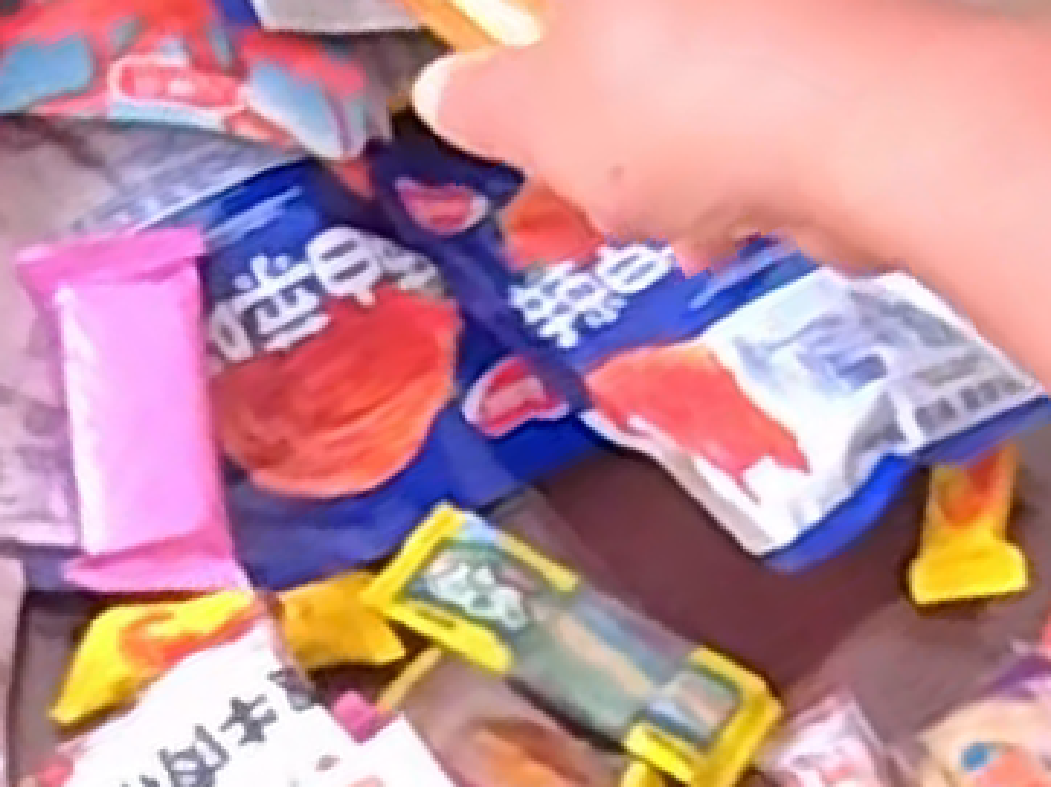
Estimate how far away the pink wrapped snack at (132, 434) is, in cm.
51.7
